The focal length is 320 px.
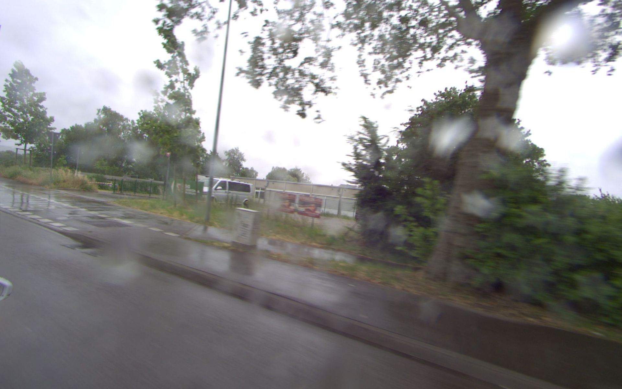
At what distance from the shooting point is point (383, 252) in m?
11.7

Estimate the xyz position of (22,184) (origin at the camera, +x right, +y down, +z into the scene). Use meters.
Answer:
(-17.90, -1.10, 19.72)

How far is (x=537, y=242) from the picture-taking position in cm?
505

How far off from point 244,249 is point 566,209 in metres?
6.46

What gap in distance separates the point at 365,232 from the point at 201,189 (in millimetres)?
9708

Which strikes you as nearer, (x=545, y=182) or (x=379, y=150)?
(x=545, y=182)

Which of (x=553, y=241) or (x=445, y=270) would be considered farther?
(x=445, y=270)

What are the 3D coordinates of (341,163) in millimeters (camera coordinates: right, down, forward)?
(1227, -1598, 13266)

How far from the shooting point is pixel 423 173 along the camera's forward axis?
10028 millimetres

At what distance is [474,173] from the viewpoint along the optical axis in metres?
5.88

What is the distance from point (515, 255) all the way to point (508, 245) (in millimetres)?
305

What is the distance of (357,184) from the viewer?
513 inches

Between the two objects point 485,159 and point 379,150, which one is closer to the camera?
point 485,159

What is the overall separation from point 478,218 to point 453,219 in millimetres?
412

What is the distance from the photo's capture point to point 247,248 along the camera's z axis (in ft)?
26.0

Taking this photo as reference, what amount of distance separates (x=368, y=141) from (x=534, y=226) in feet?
26.7

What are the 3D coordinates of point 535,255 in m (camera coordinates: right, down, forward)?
(3.62, 0.82, 5.17)

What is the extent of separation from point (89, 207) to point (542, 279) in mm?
14319

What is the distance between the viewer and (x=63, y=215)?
10118mm

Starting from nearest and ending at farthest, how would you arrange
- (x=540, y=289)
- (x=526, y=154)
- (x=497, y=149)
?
(x=540, y=289) → (x=497, y=149) → (x=526, y=154)

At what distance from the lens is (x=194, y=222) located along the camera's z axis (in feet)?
38.8

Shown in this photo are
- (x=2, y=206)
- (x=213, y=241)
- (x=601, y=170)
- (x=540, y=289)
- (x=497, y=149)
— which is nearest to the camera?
(x=601, y=170)

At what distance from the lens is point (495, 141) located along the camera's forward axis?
577cm
